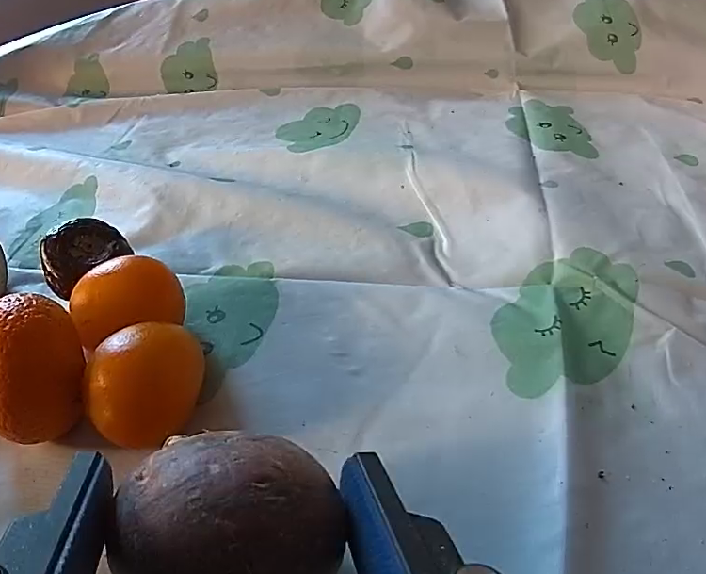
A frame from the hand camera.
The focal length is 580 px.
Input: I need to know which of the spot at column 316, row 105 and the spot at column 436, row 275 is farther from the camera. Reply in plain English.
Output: Between the spot at column 436, row 275 and the spot at column 316, row 105, the one that lies farther from the camera is the spot at column 316, row 105.
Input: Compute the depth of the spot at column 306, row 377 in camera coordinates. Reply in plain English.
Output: The picture puts the spot at column 306, row 377 at a depth of 17.3 centimeters.
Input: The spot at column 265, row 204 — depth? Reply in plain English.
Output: As far as I can tell, the spot at column 265, row 204 is 24.9 centimeters from the camera.
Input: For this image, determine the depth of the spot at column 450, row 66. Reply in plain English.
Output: The distance between the camera and the spot at column 450, row 66 comes out to 33.5 centimeters.
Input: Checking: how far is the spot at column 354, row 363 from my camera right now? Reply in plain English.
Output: The camera sees the spot at column 354, row 363 at a depth of 17.6 centimeters.
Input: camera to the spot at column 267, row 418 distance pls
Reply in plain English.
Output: Seen from the camera, the spot at column 267, row 418 lies at a depth of 16.2 centimeters.
